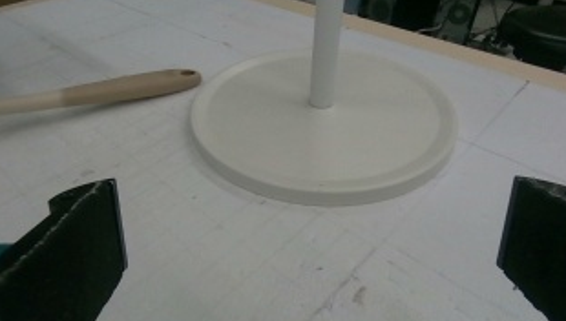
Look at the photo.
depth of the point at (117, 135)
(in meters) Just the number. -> 0.308
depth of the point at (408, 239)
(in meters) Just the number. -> 0.229
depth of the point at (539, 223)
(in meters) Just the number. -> 0.080
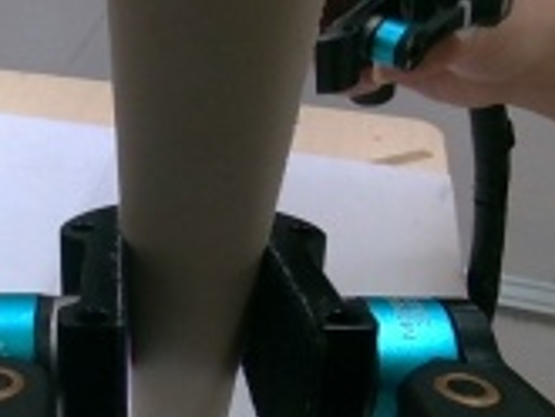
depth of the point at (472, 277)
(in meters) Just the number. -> 0.460
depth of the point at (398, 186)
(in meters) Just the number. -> 0.568
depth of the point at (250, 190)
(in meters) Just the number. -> 0.078
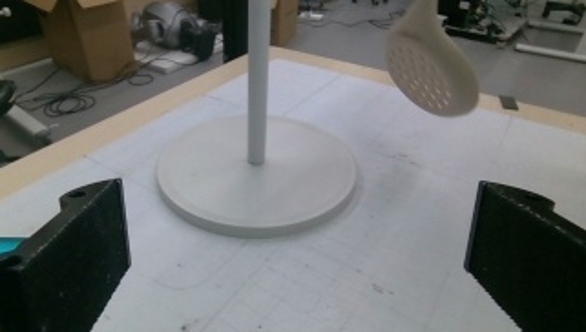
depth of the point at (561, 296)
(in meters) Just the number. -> 0.069
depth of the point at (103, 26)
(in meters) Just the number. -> 1.961
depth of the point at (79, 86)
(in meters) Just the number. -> 2.019
